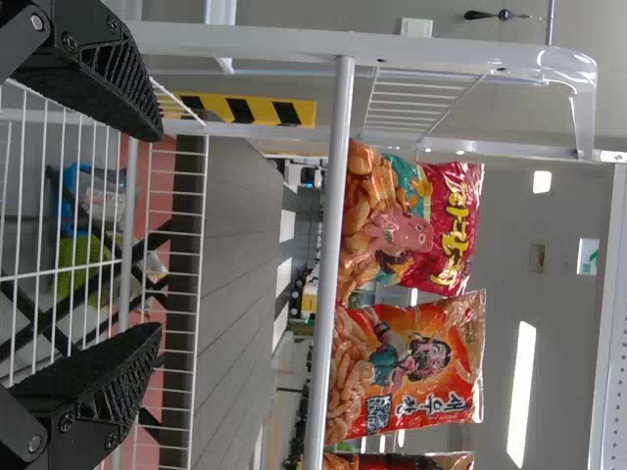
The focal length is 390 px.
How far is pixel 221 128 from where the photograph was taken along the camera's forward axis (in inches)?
19.92

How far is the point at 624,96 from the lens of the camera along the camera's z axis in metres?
1.414

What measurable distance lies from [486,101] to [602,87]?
1.374 ft

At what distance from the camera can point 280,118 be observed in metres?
1.571

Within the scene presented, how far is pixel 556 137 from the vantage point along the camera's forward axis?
4.882ft

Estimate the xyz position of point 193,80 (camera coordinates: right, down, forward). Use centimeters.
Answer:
(-48.7, -61.6, 156.5)

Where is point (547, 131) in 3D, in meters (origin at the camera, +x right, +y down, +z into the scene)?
(0.892, -0.380, 1.451)

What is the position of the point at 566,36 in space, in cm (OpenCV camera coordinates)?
(95.0, -72.9, 142.5)

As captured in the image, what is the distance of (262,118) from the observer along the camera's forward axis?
1582mm

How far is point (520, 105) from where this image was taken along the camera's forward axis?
145.2cm

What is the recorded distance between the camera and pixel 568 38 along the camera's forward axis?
1425 millimetres

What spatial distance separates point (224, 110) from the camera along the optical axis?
62.02 inches

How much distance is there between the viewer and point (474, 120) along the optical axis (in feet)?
4.819
